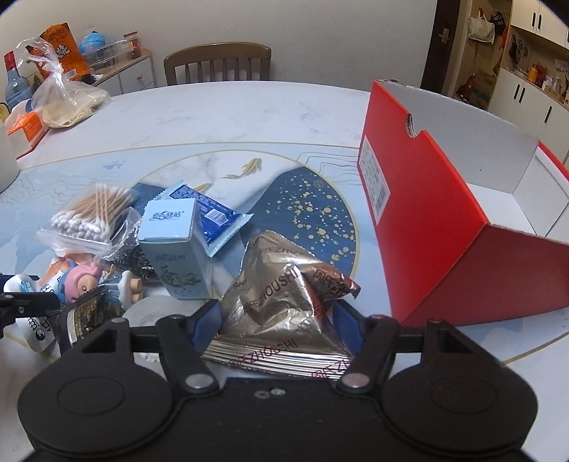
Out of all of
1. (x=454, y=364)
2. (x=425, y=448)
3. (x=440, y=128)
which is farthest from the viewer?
(x=440, y=128)

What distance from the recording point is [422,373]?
0.184ft

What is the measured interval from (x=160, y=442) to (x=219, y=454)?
12 millimetres

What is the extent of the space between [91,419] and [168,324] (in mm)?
51

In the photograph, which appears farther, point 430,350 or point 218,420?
point 430,350

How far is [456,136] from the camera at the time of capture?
21.9 centimetres

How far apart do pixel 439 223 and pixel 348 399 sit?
110 millimetres

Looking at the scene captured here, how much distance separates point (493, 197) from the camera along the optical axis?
0.819 ft

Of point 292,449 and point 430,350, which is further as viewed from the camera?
point 430,350

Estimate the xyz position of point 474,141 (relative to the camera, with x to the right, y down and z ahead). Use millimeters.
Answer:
(201, -114, 215)

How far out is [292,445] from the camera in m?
0.039

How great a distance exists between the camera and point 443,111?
20.5cm

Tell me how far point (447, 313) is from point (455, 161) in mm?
184

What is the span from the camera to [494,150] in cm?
21.2

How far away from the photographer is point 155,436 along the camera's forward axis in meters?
0.037

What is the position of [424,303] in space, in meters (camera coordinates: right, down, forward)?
(0.082, 0.034, 0.141)

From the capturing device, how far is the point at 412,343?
83 mm

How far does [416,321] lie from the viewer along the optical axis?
159 mm

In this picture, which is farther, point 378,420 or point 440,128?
point 440,128

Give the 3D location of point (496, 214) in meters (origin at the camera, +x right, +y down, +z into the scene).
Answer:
(0.248, -0.039, 0.239)

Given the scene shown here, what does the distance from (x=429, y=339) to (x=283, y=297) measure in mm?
72

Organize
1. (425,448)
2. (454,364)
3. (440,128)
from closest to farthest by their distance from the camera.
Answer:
(425,448) < (454,364) < (440,128)
